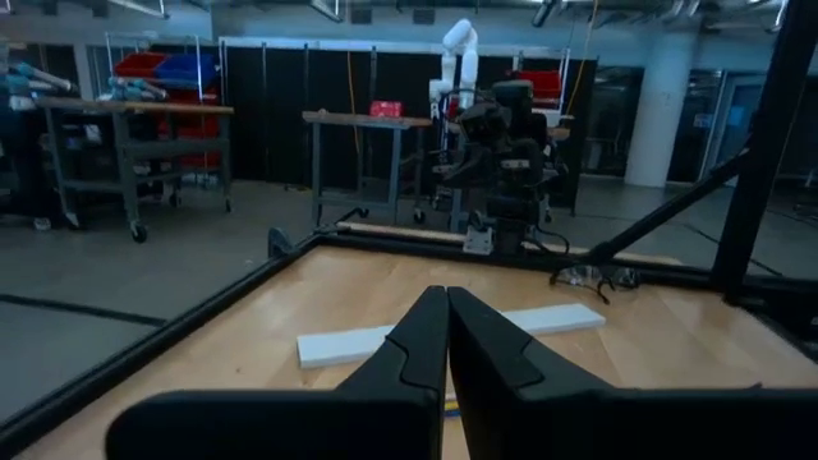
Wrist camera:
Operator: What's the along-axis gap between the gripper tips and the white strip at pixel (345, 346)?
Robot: Approximately 281 millimeters.
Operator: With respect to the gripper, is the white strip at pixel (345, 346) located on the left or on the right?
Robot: Left.
